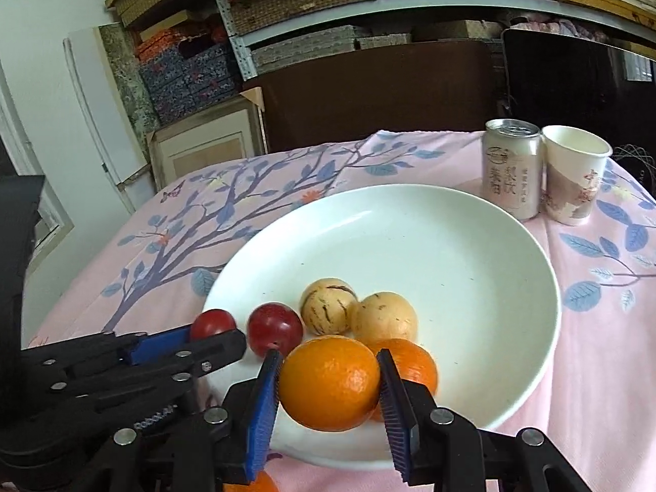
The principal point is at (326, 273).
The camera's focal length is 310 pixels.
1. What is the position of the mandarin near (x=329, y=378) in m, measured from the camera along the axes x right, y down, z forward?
(0.000, 0.031, 0.093)
